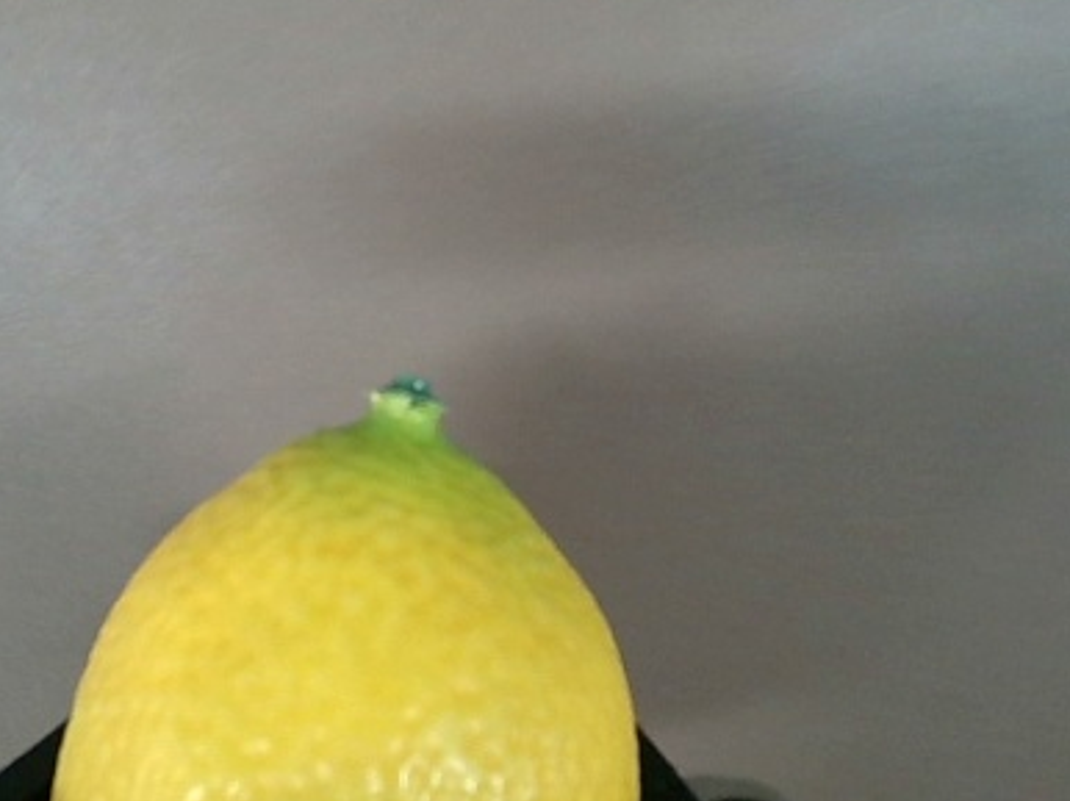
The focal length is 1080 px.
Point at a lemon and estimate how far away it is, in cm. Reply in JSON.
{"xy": [350, 755], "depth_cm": 9.5}
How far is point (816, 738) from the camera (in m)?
0.233
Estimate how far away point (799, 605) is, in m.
0.229
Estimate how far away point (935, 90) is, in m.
0.217
